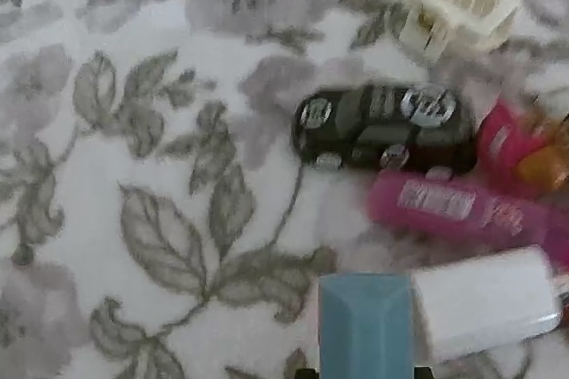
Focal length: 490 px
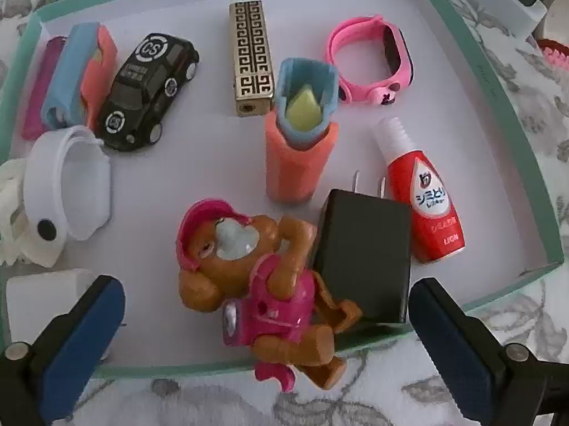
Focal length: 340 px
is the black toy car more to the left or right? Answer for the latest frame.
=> left
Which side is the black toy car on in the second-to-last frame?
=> right
